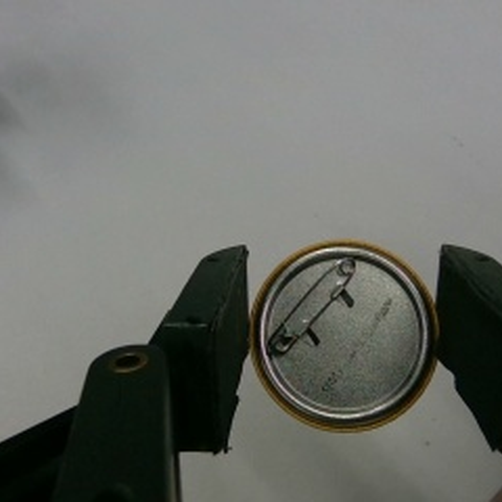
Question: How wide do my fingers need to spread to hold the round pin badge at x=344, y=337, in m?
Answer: 0.035 m

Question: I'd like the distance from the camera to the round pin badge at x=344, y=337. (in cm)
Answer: 8.7 cm

